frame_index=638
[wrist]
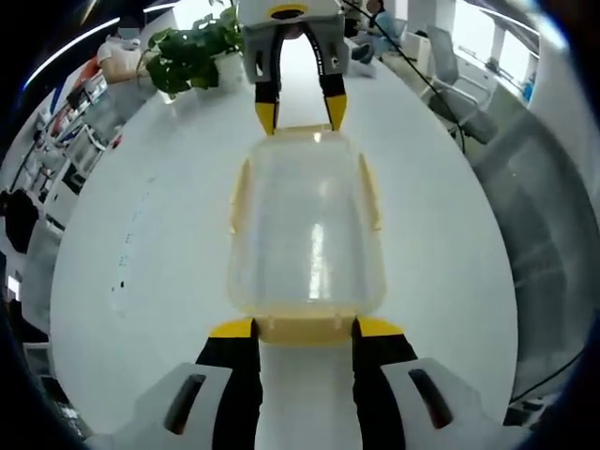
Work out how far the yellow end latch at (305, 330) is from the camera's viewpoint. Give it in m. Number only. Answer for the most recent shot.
0.108

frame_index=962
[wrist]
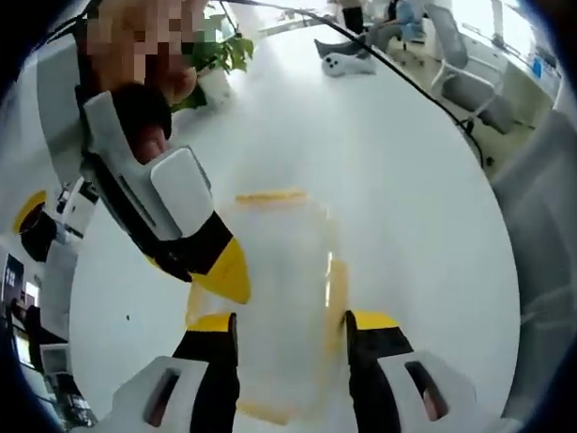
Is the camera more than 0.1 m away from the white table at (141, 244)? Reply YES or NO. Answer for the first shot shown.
YES

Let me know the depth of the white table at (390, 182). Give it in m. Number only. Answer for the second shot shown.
0.219

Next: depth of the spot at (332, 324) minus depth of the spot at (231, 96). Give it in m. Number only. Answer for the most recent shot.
-0.303

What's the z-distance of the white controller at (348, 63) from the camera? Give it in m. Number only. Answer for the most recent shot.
0.361

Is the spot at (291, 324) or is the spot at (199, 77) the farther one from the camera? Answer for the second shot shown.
spot at (199, 77)

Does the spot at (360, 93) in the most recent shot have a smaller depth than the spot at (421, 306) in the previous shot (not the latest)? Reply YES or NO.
NO

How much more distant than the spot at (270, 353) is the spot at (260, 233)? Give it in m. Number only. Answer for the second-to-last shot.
0.047

